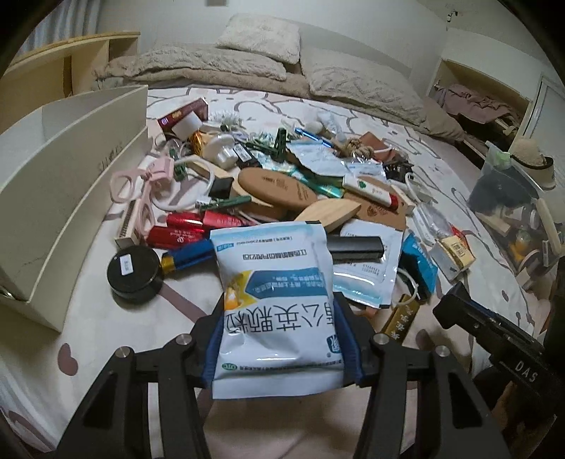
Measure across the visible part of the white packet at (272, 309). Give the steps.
Physical size ≈ 5.0 cm
Endpoints: (224, 311), (333, 307)
Size in the image = √((333 - 224)² + (311 - 307)²) = 109 px
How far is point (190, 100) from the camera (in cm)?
50.2
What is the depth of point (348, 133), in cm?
51.7
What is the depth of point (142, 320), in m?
0.131
